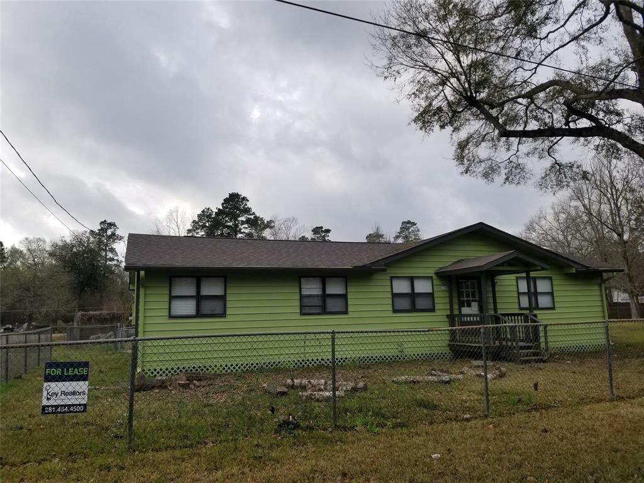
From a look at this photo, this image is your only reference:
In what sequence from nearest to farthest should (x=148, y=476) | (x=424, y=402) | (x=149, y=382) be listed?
(x=148, y=476) < (x=424, y=402) < (x=149, y=382)

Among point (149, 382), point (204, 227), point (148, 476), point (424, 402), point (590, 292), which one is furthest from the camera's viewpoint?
point (204, 227)

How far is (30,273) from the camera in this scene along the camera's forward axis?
132 feet

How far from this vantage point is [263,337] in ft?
36.8

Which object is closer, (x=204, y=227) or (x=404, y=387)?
(x=404, y=387)

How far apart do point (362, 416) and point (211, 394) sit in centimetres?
290

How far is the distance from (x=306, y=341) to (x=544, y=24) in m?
9.72

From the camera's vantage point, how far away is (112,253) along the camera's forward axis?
156ft

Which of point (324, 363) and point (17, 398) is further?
point (324, 363)

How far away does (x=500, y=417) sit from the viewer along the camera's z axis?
5.93 meters

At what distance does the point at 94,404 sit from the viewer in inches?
238

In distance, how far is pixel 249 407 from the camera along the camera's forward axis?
5977mm

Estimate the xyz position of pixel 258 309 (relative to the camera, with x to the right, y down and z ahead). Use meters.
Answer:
(-1.73, 1.87, 11.48)

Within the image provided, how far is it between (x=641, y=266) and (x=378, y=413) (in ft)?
106

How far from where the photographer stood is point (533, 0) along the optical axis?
369 inches

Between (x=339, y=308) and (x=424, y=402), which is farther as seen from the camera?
(x=339, y=308)

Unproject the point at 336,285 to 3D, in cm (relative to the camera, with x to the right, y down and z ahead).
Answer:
(43, 129, 1230)

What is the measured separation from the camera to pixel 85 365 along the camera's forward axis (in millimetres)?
4609

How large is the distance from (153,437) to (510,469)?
394 centimetres

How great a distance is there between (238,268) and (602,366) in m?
9.18

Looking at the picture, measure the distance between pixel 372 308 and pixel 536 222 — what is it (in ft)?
112

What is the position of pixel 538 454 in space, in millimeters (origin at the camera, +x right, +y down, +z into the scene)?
(2357, 2316, 4551)

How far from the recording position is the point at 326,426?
5430 mm
